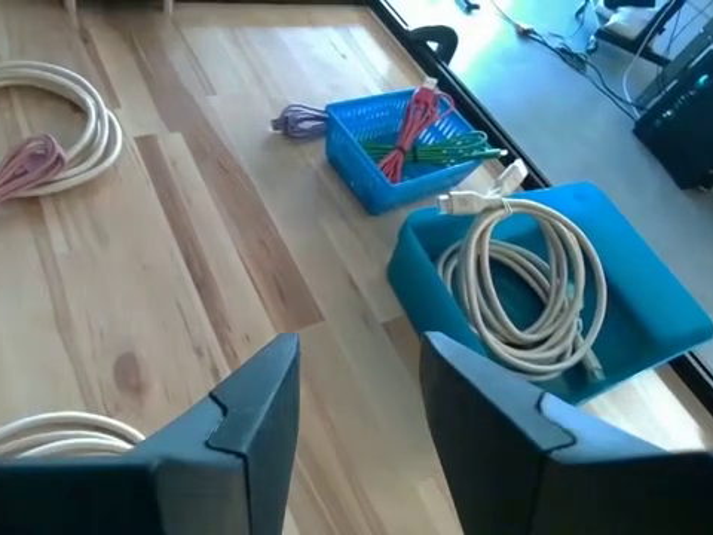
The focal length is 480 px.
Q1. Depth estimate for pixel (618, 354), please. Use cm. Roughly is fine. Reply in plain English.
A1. Pixel (618, 354) sits 48 centimeters from the camera.

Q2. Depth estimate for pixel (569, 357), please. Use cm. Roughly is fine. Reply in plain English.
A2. Pixel (569, 357) sits 42 centimeters from the camera.

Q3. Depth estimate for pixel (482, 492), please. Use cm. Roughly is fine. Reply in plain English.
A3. Pixel (482, 492) sits 8 centimeters from the camera.

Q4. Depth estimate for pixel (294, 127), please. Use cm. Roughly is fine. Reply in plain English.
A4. Pixel (294, 127) sits 49 centimeters from the camera.

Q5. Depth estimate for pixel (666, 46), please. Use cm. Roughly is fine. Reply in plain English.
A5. Pixel (666, 46) sits 315 centimeters from the camera.

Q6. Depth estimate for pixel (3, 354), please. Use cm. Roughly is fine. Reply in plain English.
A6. Pixel (3, 354) sits 29 centimeters from the camera.

